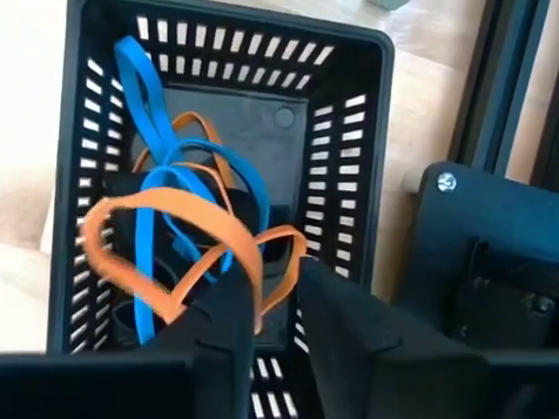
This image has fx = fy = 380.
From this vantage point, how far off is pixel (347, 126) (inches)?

6 inches

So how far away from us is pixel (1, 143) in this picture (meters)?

0.16 meters

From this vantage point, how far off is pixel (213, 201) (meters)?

0.15 meters

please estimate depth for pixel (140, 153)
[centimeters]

17 centimeters

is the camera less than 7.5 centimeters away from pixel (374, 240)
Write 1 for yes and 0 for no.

0

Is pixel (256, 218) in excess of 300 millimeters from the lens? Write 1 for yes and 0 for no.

0

